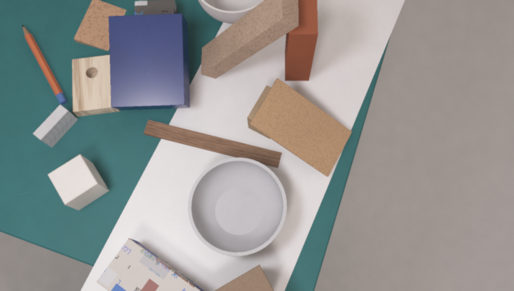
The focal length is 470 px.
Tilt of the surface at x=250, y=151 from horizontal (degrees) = 0
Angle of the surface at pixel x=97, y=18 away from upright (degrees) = 80
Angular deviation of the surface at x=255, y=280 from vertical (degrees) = 90
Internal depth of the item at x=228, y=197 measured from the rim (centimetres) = 4.1
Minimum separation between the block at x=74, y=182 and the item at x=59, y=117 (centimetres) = 5.1
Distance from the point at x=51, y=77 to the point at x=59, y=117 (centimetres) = 8.2
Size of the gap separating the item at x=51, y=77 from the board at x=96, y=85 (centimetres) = 1.3
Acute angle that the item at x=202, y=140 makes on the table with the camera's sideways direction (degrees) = 15
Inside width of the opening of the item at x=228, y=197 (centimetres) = 11.2
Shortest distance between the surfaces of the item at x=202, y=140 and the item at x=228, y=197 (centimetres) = 2.1
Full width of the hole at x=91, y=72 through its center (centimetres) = 1.7
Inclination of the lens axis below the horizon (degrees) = 73
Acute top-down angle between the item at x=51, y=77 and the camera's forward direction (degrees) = 28
